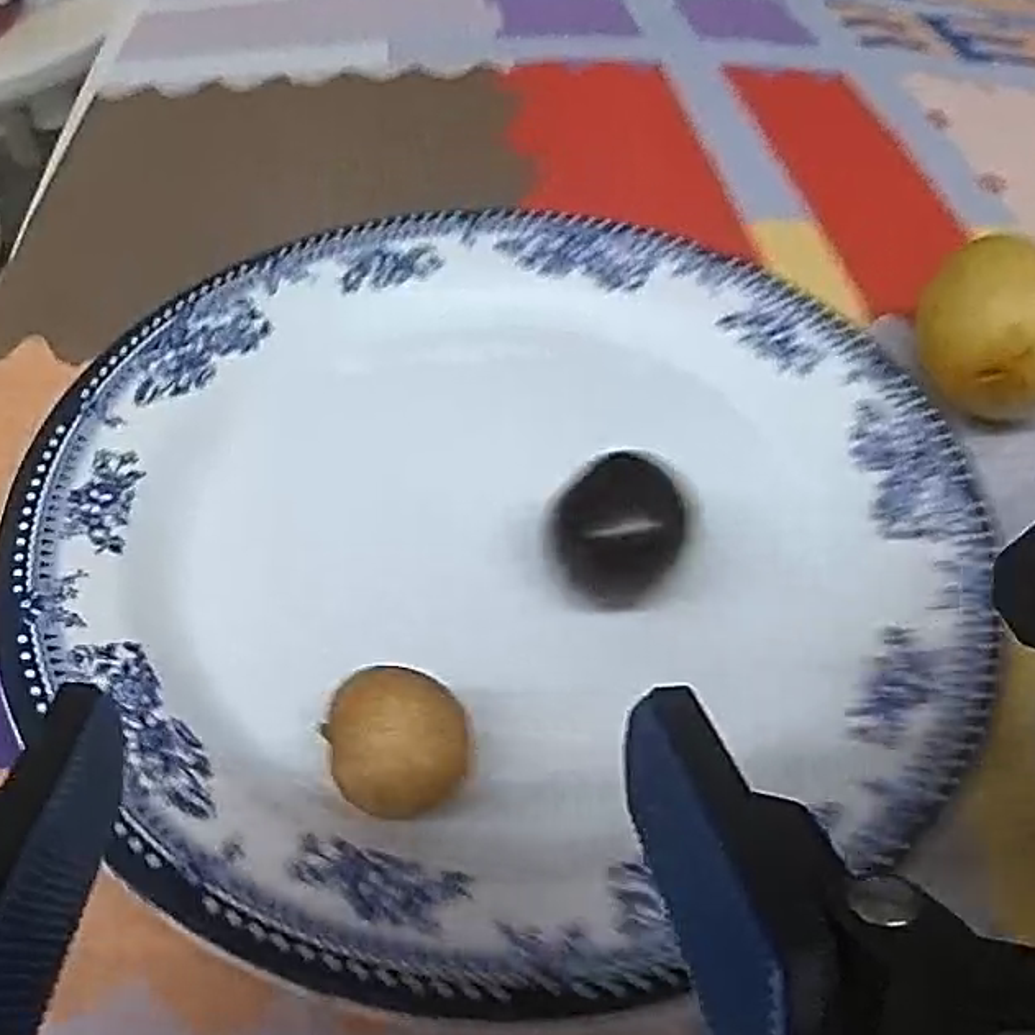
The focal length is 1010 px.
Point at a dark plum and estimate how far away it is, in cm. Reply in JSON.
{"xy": [617, 527], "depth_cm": 19.1}
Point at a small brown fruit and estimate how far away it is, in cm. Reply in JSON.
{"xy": [399, 740], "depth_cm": 15.9}
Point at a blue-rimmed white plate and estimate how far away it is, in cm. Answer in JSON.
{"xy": [223, 384], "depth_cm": 24.7}
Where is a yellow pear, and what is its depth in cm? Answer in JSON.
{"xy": [1003, 327], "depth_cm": 20.9}
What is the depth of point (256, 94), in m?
0.377
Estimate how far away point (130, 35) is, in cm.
43.5
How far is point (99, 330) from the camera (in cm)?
27.4
